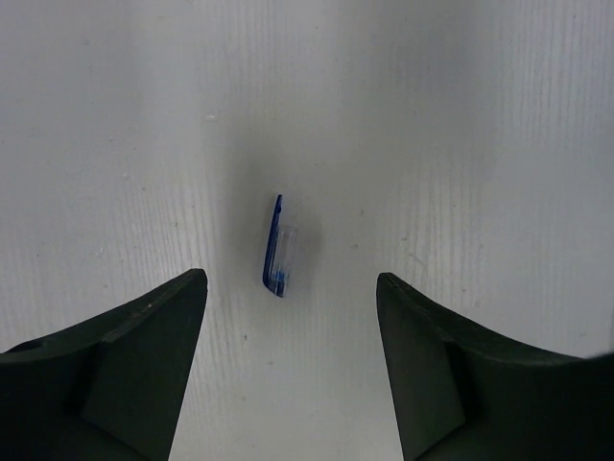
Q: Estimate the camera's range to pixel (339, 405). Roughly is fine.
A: roughly 8 inches
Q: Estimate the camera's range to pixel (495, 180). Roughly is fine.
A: roughly 7 inches
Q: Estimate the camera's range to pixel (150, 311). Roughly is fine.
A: roughly 4 inches
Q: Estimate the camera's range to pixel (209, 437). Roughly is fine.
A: roughly 8 inches
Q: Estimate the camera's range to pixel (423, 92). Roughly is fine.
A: roughly 7 inches
